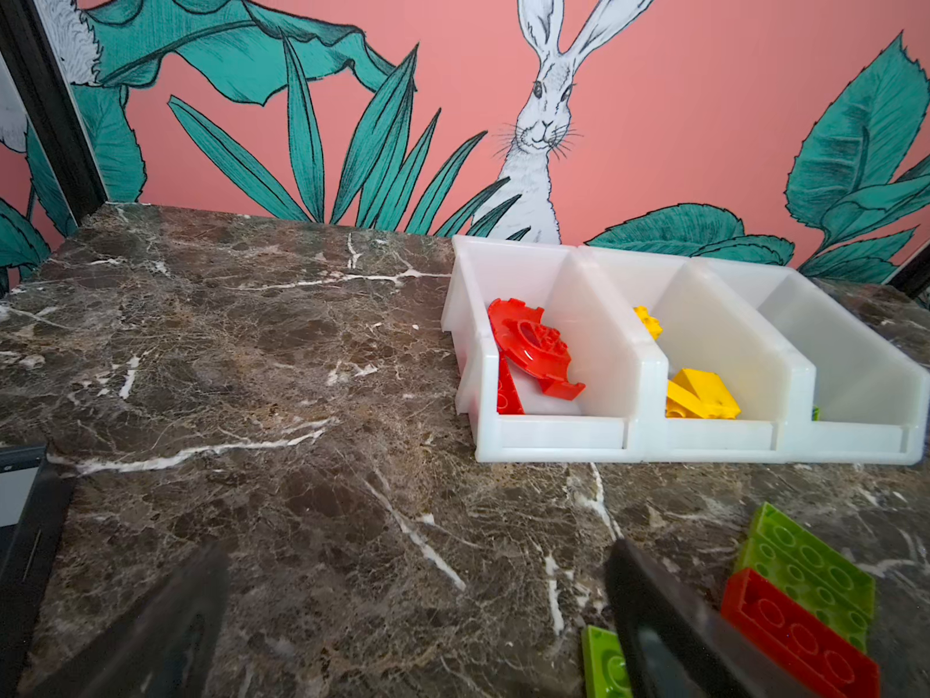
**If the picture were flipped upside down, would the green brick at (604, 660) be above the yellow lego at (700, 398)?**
yes

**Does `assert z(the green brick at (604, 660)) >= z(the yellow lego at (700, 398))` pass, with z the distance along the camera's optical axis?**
no

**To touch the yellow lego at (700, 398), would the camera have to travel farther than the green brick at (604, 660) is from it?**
yes

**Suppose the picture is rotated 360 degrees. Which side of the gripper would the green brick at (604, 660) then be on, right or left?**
right

